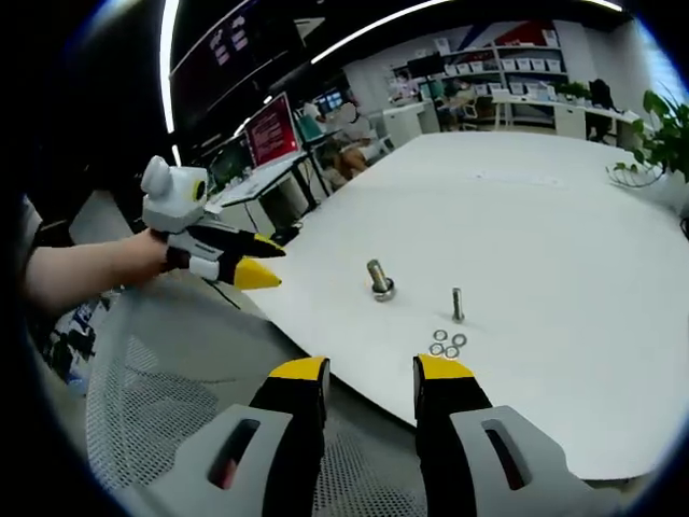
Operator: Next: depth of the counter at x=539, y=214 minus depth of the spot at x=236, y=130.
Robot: Approximately -356.0 centimeters.
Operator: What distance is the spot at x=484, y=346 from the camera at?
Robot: Approximately 23.1 centimeters.
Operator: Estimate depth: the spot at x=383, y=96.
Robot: Approximately 448.8 centimeters.
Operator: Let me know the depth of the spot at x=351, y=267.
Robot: Approximately 44.2 centimeters.
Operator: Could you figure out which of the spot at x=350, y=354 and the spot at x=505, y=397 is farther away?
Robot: The spot at x=350, y=354.
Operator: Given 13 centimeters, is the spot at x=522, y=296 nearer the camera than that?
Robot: No.
